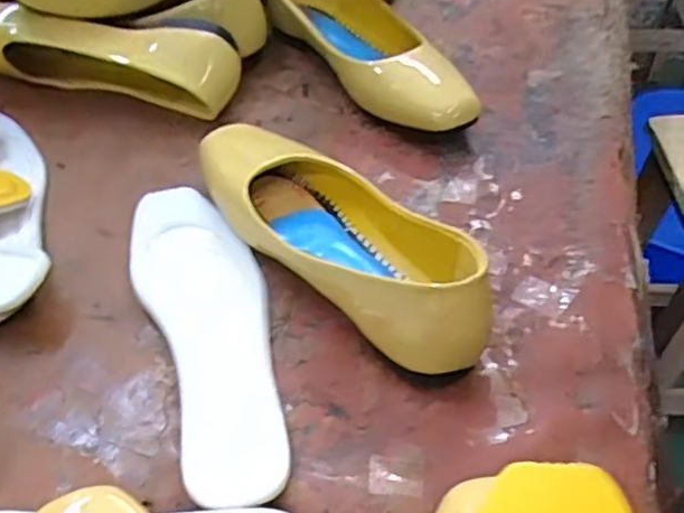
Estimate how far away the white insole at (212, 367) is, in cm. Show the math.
Edge pixels: (172, 189), (256, 506)
Actual size across the view ≈ 19.3 cm
Size in the image = √((256 - 172)² + (506 - 189)²) = 328 px
Focal length ≈ 660 px
Depth = focal length · actual size / size in the image = 660 · 19.3 / 328 = 38.8 cm
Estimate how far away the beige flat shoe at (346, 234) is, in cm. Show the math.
Edge pixels: (218, 127), (487, 344)
Actual size across the view ≈ 21.2 cm
Size in the image = √((487 - 218)² + (344 - 127)²) = 346 px
Depth = focal length · actual size / size in the image = 660 · 21.2 / 346 = 40.4 cm
